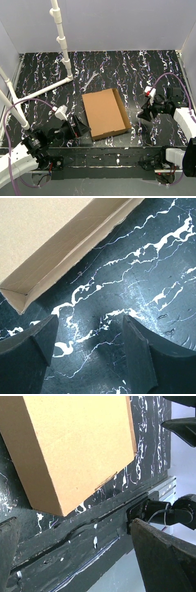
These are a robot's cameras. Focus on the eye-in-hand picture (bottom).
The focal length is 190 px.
Do you know how far the fingertips are from the paper box located at (71, 446)? -> 3.6 inches.
